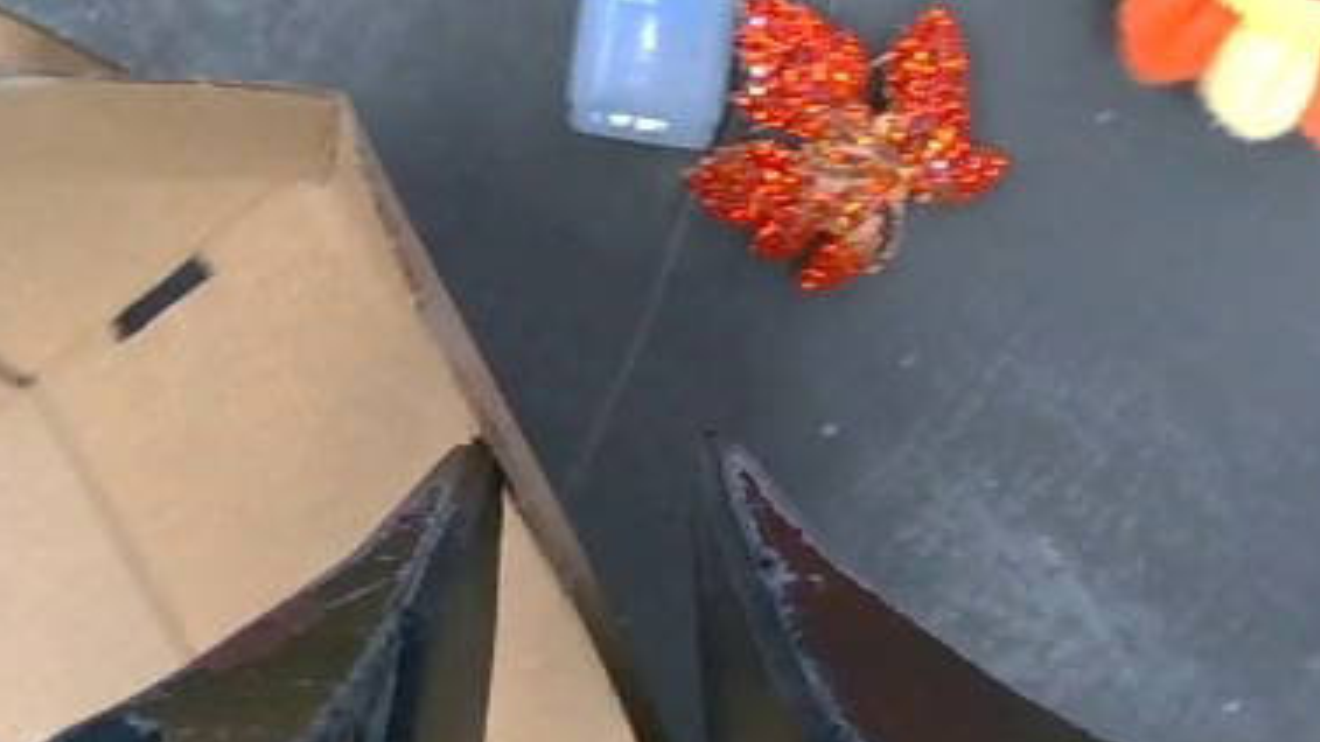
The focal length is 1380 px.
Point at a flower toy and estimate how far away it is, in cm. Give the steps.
Position in the image: (824, 204)
Edges: (746, 140), (1008, 158)
Span in the image = √((1008 - 746)² + (158 - 140)²) = 263 px
True span ≈ 4.0 cm
Distance = focal length · true span / span in the image = 1380 · 4.0 / 263 = 21.0 cm
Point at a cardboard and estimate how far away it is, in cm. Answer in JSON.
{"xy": [117, 348], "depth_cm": 21.9}
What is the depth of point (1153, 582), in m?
0.215
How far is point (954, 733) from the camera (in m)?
0.076
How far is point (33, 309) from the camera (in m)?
0.210
